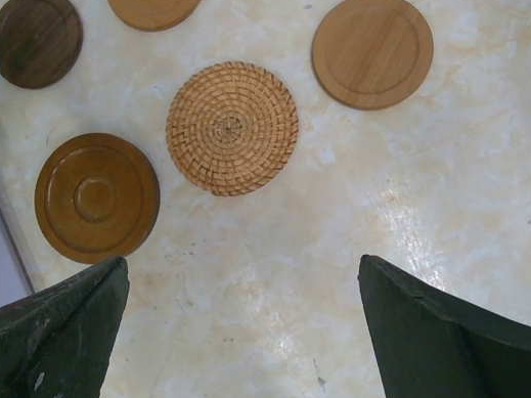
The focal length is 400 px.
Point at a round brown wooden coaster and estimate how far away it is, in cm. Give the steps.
Location: (373, 46)
Opposite edges: (312, 51), (433, 51)
Apparent span = 433 - 312 = 121 px
Real span ≈ 8.9 cm
Depth = focal length · real span / apparent span = 400 · 8.9 / 121 = 29.4 cm
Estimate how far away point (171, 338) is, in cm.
32.6
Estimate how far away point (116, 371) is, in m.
0.332
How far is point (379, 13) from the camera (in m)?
0.303
